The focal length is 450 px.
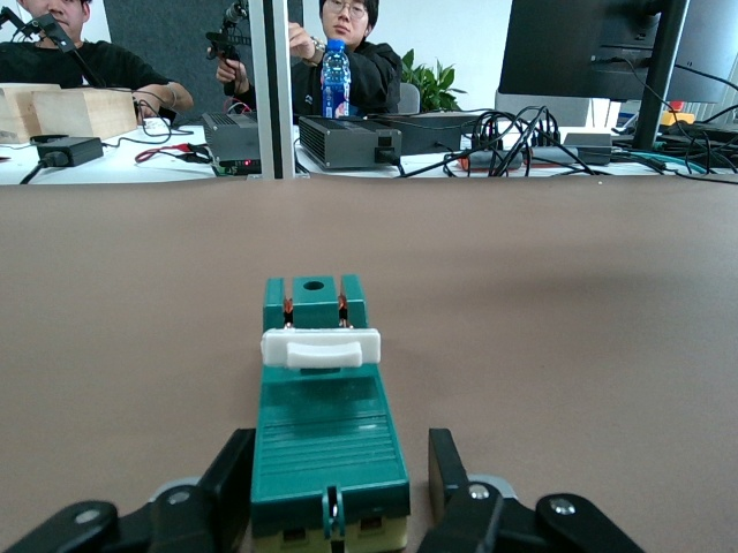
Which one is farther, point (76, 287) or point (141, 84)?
point (141, 84)

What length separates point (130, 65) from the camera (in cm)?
160.0

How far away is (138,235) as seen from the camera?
0.372 metres

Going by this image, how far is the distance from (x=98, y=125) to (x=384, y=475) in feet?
3.244

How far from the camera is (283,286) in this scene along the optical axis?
18.6cm

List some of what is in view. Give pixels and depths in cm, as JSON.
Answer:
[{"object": "dark-green rectangular load switch", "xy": [325, 432], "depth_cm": 13.0}]

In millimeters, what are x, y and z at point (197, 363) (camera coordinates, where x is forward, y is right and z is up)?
(212, -83, -39)

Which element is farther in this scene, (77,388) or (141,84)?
(141,84)

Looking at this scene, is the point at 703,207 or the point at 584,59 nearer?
the point at 703,207

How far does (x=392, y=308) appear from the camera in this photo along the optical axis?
0.268 m

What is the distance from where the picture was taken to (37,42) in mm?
1393

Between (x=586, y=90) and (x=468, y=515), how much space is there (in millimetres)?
933

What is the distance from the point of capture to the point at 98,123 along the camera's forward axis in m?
0.866

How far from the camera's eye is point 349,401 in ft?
0.467

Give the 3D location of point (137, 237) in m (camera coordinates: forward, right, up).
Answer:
(0.366, -0.194, 0.036)

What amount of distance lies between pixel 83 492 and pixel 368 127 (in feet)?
2.084

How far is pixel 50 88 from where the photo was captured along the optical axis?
2.918ft

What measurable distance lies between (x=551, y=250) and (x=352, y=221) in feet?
0.579
